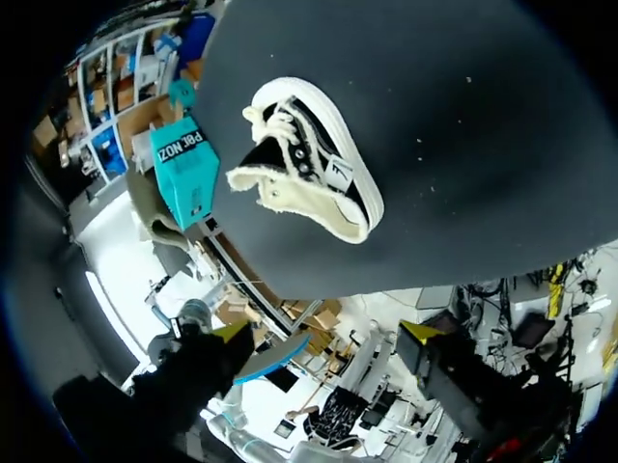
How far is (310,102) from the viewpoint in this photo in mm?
199

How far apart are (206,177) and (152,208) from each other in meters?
1.43

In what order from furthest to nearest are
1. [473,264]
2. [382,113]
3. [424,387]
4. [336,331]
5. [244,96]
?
[336,331], [244,96], [473,264], [382,113], [424,387]

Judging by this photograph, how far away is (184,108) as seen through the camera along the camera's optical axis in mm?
1073

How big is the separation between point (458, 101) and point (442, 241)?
180mm

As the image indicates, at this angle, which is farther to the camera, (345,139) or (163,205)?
(163,205)

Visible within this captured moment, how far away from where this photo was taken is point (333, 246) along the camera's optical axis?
1.285 ft

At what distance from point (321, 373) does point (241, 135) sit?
10.765 ft

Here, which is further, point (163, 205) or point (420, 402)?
point (420, 402)

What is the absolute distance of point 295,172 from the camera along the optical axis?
187mm

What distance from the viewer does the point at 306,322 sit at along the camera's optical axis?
2.25m

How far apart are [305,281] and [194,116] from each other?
0.61 metres

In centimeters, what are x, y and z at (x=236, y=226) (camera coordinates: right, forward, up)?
(-29.8, 65.3, 7.1)

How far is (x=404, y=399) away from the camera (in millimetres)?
3089

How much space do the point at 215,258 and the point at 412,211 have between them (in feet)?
4.71

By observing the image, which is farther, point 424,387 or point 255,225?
point 255,225

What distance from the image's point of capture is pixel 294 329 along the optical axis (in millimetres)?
1443

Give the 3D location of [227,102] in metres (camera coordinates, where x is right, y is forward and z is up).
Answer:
(-0.204, 0.317, 0.308)

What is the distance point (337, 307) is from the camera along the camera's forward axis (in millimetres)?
2123

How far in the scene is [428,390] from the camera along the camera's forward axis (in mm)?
58

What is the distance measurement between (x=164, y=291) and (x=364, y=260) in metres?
3.34

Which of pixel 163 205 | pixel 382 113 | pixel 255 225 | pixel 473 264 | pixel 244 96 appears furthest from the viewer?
pixel 163 205

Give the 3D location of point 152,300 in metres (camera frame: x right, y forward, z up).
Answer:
(-1.497, 1.262, -0.473)
